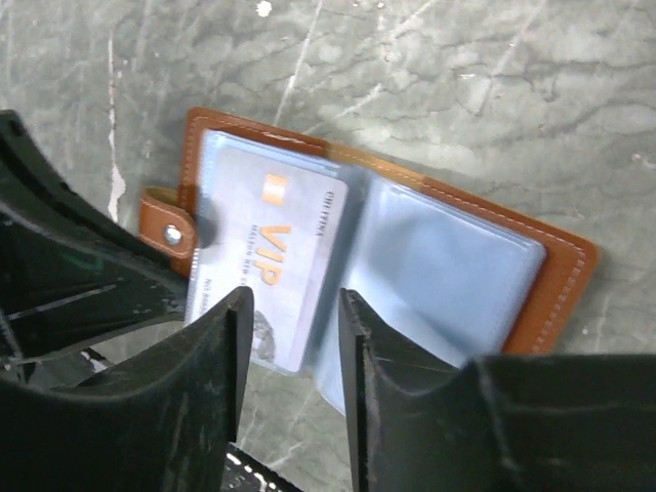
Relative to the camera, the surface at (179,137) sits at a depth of 23 centimeters.
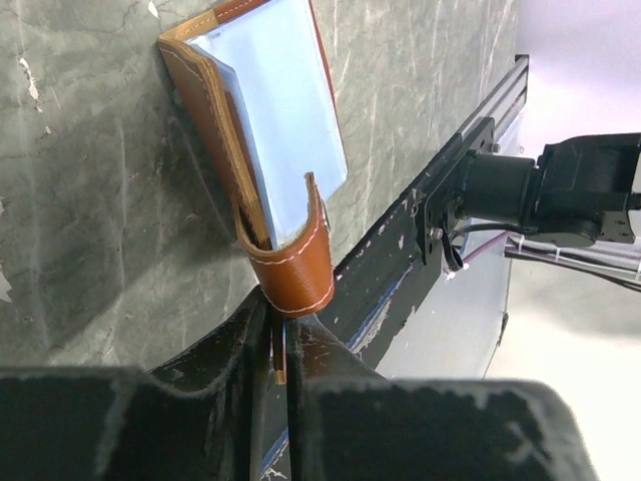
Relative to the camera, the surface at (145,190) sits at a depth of 15 centimeters.
